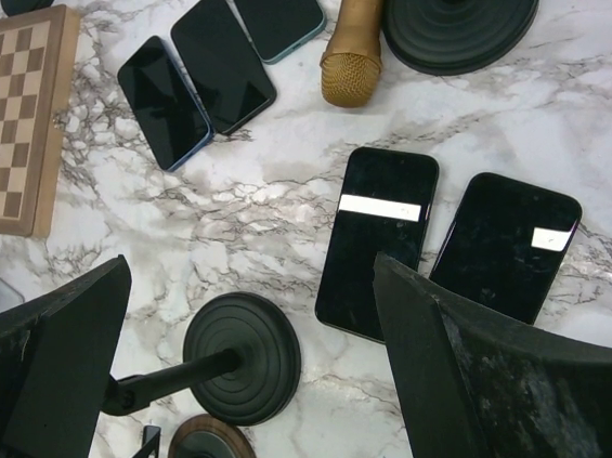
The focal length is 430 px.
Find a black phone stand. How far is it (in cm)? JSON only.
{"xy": [458, 8], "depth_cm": 31.7}
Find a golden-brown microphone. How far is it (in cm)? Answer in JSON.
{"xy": [350, 62], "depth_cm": 31.9}
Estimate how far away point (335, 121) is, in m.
0.37
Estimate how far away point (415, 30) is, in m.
0.33
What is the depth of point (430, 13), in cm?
32.6
